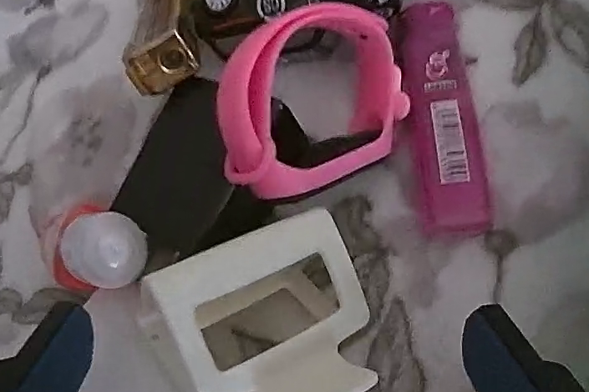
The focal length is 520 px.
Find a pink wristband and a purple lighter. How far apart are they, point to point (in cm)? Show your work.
Pink wristband: at (247, 77), depth ≈ 12.3 cm
Purple lighter: at (442, 134), depth ≈ 14.1 cm
Difference across the image ≈ 5.6 cm
Depth difference = 14.1 − 12.3 = 1.8 cm
Distance = √(difference across the image² + depth difference²) = √(5.6² + 1.8²) = 5.9 cm
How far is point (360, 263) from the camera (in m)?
0.14
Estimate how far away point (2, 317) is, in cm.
17.9
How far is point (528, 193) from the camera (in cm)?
13.5
